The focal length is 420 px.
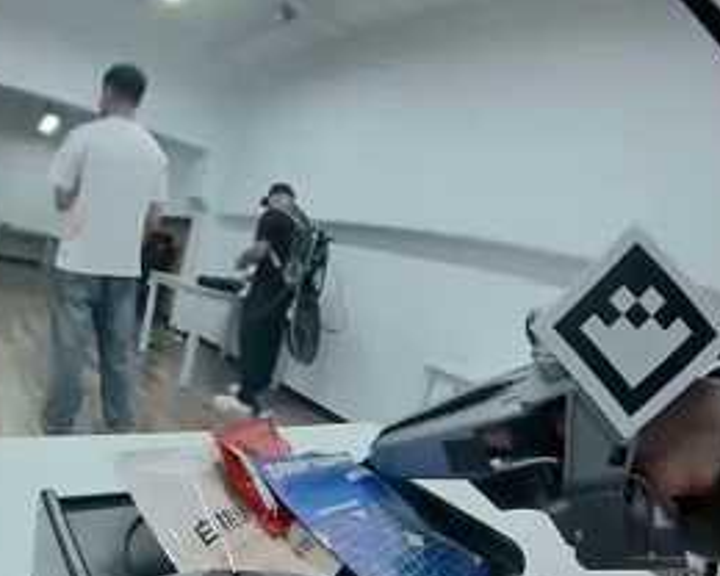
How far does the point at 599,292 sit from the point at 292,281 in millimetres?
2473

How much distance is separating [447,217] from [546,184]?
61.3 centimetres

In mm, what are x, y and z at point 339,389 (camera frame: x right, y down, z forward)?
(-134, 732, 3033)

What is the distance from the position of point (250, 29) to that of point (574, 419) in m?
4.39

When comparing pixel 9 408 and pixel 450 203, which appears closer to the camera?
pixel 9 408

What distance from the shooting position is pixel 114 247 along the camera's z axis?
57.49 inches

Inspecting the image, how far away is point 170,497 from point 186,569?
31mm

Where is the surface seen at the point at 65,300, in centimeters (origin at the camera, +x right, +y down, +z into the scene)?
(-113.9, 1.2, 138.1)

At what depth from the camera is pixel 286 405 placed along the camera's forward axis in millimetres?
2991

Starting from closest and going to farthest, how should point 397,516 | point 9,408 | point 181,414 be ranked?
point 397,516 < point 9,408 < point 181,414

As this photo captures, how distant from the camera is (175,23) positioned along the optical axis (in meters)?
3.64

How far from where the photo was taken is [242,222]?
3958mm

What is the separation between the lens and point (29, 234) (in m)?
4.46

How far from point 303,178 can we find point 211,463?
3.50m

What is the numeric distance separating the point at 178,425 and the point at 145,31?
12.377 ft

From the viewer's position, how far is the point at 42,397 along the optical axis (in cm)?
173.0

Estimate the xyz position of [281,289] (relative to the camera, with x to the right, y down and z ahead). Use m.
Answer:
(-0.480, 0.002, 2.591)

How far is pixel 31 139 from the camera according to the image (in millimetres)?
4295

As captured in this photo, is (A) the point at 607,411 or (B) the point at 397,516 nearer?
(A) the point at 607,411

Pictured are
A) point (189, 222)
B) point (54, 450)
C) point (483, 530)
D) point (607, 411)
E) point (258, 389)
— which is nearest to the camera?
point (607, 411)

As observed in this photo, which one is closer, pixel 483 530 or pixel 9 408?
pixel 483 530

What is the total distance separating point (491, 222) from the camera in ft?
8.34

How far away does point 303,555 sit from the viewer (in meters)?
0.16
